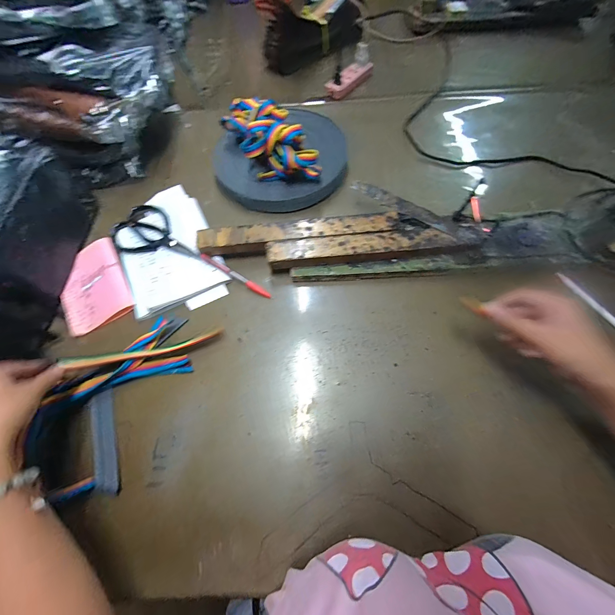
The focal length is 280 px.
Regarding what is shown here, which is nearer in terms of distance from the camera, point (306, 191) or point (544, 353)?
point (544, 353)

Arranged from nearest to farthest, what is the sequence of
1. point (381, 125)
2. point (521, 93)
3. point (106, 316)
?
point (106, 316), point (381, 125), point (521, 93)

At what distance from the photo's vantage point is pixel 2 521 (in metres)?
0.22

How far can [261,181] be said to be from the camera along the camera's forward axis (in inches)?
20.19

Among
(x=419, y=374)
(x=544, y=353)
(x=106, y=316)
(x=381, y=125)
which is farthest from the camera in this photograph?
(x=381, y=125)

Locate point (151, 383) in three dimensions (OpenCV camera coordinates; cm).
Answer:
(-21.7, 10.5, 38.6)

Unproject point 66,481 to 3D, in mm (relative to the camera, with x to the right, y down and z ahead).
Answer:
(-296, 213, 341)

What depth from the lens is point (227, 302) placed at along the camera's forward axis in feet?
1.45

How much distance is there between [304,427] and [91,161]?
0.59 meters

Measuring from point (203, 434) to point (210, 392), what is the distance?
0.177ft

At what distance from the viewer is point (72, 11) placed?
426 mm

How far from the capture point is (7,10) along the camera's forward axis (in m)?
0.40

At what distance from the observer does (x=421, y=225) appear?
454mm

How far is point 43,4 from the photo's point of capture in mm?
406

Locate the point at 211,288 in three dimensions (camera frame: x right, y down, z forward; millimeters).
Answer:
(-156, -30, 450)

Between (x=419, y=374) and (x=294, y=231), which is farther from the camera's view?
(x=294, y=231)

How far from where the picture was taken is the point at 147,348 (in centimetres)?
39.9

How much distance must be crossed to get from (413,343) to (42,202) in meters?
0.59

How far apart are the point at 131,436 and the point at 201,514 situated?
0.13 meters

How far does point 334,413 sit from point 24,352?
1.422 feet

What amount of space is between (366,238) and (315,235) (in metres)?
0.08

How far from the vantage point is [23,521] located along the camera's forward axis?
22.9 centimetres

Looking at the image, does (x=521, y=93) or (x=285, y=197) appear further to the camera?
(x=521, y=93)
